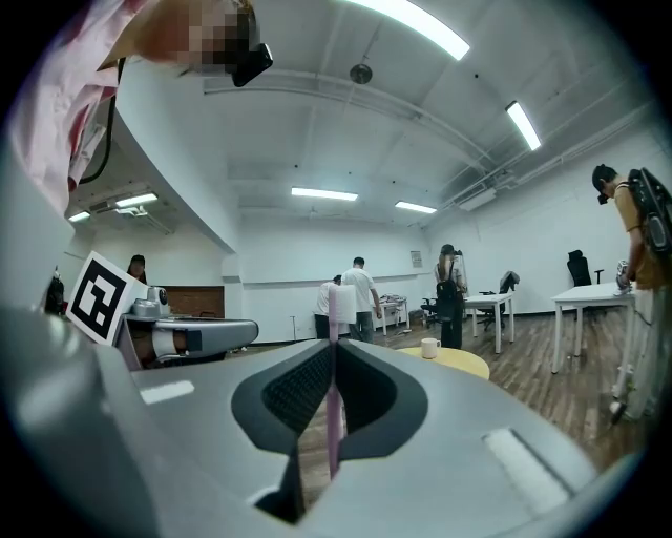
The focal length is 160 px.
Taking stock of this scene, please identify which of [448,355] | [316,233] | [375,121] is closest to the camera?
[448,355]

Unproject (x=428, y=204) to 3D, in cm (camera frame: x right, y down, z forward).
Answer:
(260.1, -168.5, 396.4)

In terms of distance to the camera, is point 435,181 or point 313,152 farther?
point 435,181

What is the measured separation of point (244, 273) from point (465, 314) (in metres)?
5.517

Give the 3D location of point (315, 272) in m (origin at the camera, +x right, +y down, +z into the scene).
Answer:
(-0.499, 0.202, 3.695)

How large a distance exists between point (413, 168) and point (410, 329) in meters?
3.611

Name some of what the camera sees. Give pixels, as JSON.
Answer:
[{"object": "toothbrush", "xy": [333, 421]}]

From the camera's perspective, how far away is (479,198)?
2.686 meters

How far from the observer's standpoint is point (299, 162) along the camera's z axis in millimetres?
2464

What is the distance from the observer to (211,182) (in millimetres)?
1749

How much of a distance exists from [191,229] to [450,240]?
22.665ft

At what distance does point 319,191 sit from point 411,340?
3.229 m

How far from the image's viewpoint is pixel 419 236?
4.819 m

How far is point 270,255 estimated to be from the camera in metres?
3.468

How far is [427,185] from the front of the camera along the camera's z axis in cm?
322.7

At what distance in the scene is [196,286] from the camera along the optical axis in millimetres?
2888

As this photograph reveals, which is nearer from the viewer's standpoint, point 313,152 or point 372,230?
point 313,152

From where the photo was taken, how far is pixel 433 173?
2850 millimetres
